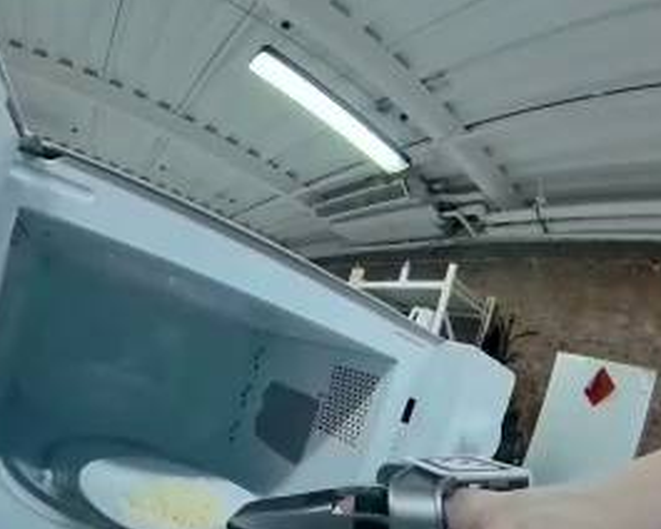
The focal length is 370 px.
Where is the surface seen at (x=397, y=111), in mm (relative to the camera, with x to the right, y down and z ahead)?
(473, -1057, 2687)

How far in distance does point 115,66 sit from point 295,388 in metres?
3.402

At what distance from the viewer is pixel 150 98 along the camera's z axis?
3.144 metres

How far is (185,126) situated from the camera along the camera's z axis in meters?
3.359

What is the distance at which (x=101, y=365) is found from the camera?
0.376 metres

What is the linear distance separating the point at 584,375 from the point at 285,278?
6.743 feet

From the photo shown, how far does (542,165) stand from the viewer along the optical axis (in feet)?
8.753

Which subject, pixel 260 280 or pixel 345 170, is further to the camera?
pixel 345 170

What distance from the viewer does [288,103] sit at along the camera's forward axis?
9.554ft

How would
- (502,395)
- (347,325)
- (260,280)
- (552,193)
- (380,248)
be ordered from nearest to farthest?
(260,280)
(347,325)
(502,395)
(552,193)
(380,248)

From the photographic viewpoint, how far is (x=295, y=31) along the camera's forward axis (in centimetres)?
224.0

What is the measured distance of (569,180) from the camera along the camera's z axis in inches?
105.31

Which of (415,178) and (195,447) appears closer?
(195,447)

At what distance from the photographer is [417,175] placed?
331.2 cm

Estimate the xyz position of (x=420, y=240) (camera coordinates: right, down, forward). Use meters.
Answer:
(0.849, -0.236, 3.721)

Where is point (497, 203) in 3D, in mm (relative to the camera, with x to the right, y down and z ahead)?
(1260, -492, 2933)

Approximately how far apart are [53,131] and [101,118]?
36.20 inches

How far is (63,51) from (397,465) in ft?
12.269

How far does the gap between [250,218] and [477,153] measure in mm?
2662

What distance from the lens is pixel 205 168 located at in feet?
12.780

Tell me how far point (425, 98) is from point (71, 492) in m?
2.652

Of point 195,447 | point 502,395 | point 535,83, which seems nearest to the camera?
point 502,395

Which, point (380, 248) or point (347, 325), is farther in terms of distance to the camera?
point (380, 248)
